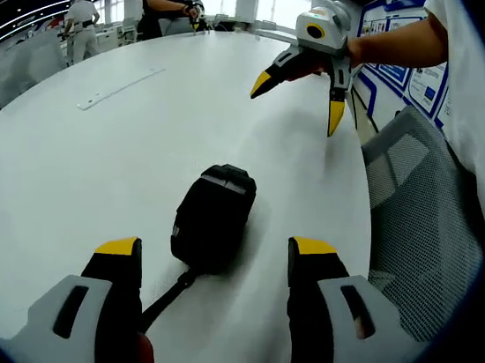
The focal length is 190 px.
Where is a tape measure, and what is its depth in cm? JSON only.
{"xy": [213, 214], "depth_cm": 11.2}
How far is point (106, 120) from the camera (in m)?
0.309
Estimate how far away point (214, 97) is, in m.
0.401
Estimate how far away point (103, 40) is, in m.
2.140
